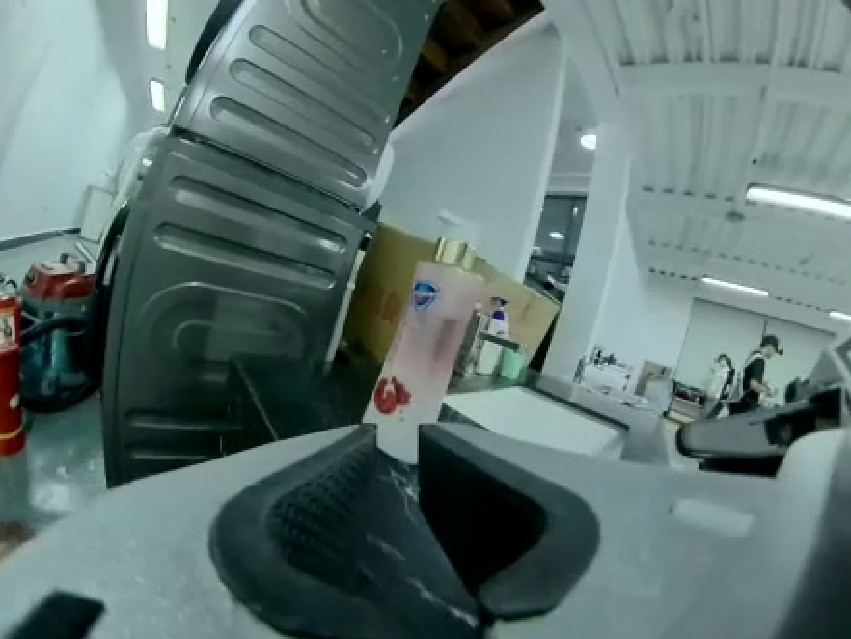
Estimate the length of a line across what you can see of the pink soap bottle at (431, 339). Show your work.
Real size: about 5.8 cm
Edge pixels: (398, 327), (457, 349)
Size in pixels = sqrt((457 - 398)^2 + (349 - 327)^2) = 63 px
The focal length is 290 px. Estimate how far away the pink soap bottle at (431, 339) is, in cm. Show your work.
Distance = focal length * real size / size in pixels = 290 * 5.8 / 63 = 26.7 cm
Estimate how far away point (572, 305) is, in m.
1.78
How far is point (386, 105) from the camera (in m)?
0.71
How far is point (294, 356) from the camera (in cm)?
70.5
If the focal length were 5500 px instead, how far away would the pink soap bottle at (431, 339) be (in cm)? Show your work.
Distance = focal length * real size / size in pixels = 5500 * 5.8 / 63 = 506.3 cm
